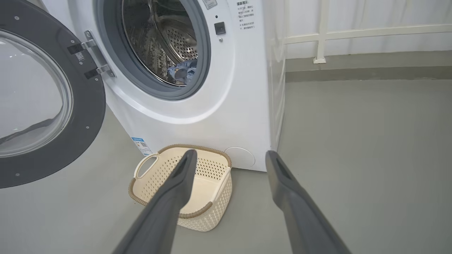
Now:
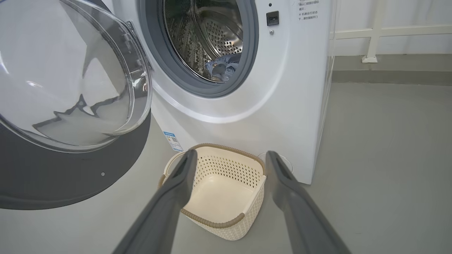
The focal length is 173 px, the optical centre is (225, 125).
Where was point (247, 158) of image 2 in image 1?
[213, 154]
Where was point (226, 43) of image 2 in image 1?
[189, 49]
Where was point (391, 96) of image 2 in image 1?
[338, 91]
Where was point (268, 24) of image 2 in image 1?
[217, 33]
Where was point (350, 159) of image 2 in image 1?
[304, 147]
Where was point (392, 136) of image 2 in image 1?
[338, 125]
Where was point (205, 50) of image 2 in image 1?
[168, 56]
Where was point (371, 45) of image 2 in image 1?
[319, 48]
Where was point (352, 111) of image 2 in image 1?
[307, 106]
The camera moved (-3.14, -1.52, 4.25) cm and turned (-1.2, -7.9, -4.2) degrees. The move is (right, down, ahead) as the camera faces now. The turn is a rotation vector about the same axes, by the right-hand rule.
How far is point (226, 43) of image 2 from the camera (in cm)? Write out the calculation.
In image 1: (189, 49)
Lens distortion: small
With the camera's turn undone = (189, 49) rotated by (1.2, 7.9, 4.2) degrees = (219, 44)
Shift in x = 219 - 226 = -7 px, too small to triangulate
Depth by eye ~ 69.9 cm
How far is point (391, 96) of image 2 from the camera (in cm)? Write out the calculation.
In image 1: (338, 91)
Lens distortion: too large to triangulate
Depth by eye ~ 74.3 cm
